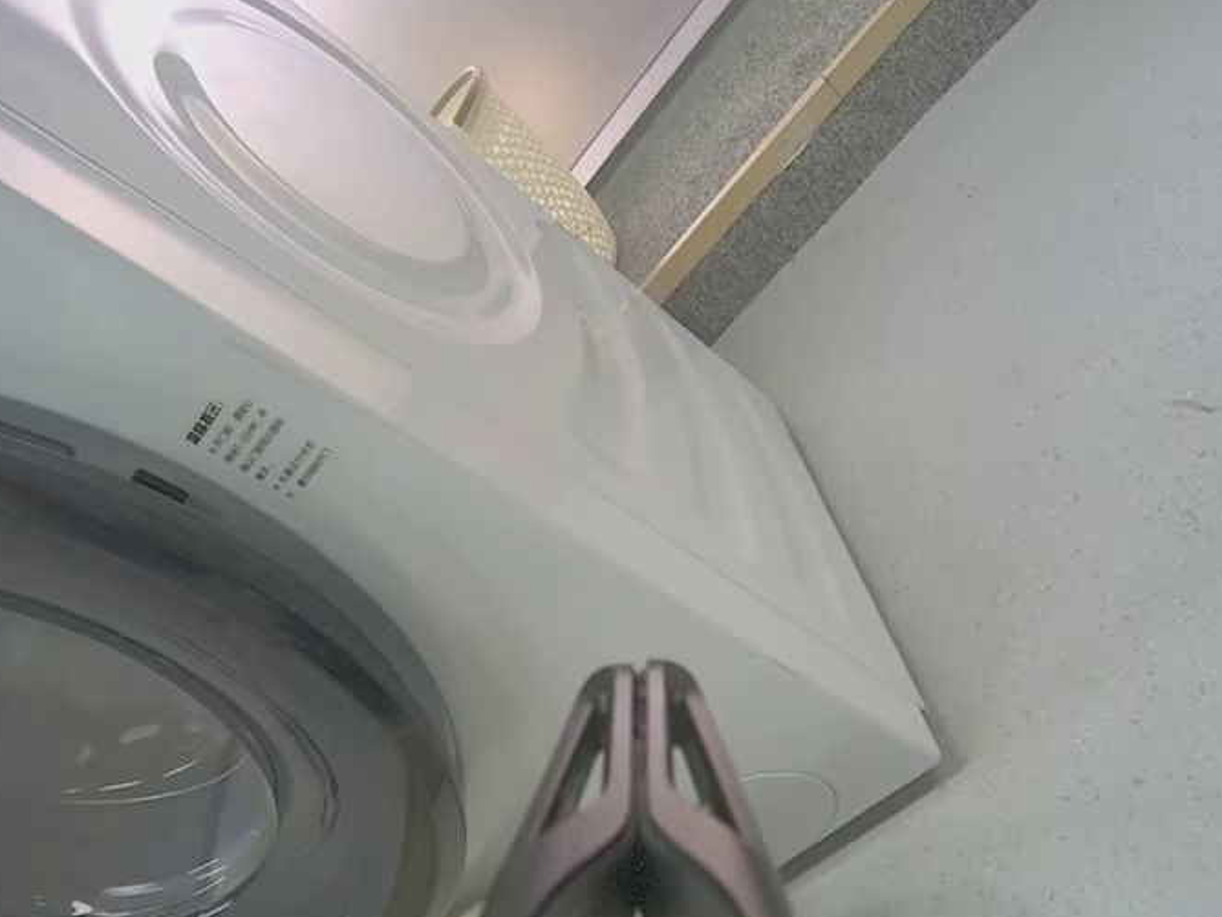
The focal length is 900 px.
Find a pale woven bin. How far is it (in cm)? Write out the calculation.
Location: (487, 112)
Edges: (450, 88), (610, 225)
Size in pixels = sqrt((610 - 450)^2 + (225 - 88)^2) = 211 px
Physical size: about 23.4 cm
Distance from the camera = focal length * physical size / size in pixels = 900 * 23.4 / 211 = 99.8 cm
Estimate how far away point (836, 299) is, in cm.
93.8
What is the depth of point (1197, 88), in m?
0.692
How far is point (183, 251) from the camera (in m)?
0.330
